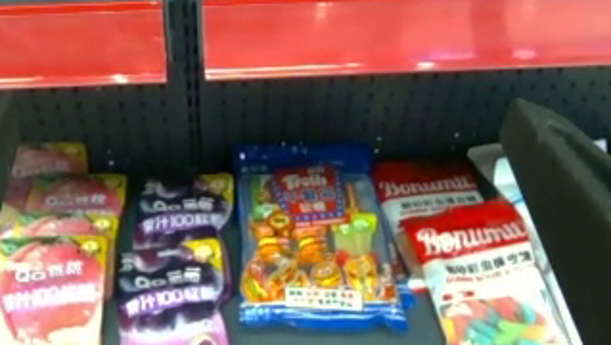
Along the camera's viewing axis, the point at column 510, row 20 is 30.6 centimetres out.
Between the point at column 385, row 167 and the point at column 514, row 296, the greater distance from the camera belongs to the point at column 385, row 167.
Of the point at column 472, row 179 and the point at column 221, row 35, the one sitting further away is the point at column 472, row 179.
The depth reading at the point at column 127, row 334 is 58.6 centimetres.
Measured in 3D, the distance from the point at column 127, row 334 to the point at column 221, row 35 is 39.4 centimetres.
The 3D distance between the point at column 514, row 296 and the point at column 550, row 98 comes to 27.5 centimetres.
